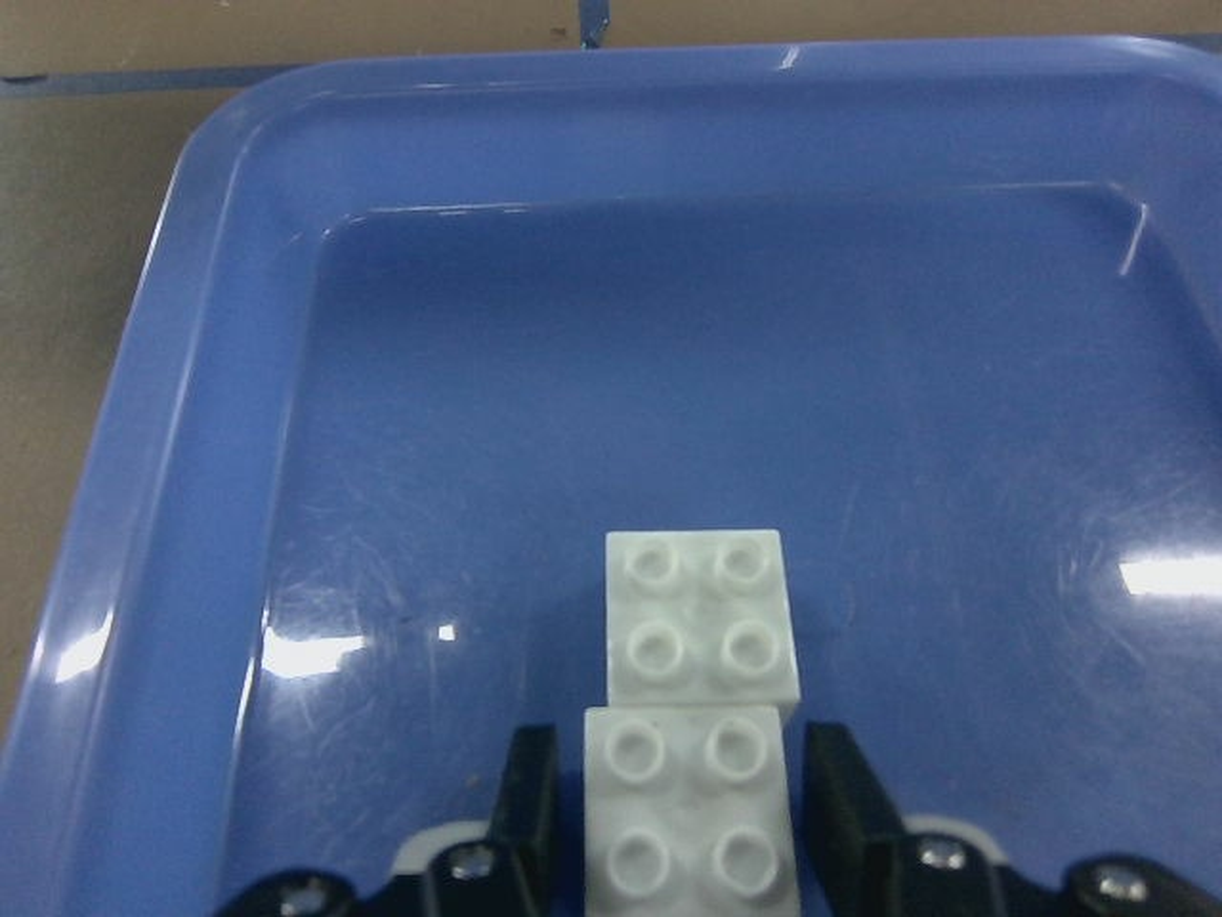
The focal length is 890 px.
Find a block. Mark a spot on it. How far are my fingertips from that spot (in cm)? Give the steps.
Where the fingertips would meet: at (680, 778), depth ≈ 16.0 cm
Block: at (690, 835), depth ≈ 13.5 cm
Ahead = object depth - fingertip depth = 13.5 - 16.0 = -2.5 cm
Right of the fingertips ≈ 0.0 cm
Down from the fingertips ≈ 0.0 cm
Straight-line distance = √(ahead² + right² + down²) = √((-2.5)² + 0.0² + 0.0²) = 2.5 cm
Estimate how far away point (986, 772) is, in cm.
16.0
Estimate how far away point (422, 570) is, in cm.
18.1
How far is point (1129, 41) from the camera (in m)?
0.225
